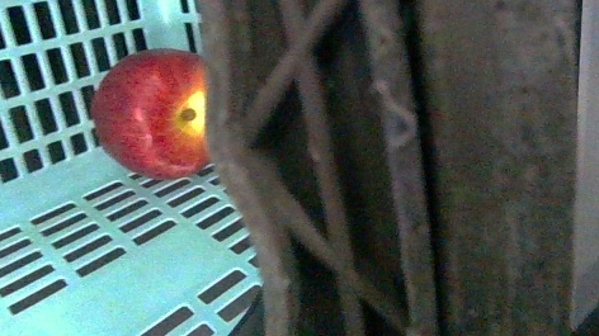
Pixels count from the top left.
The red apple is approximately 54 millimetres in width.
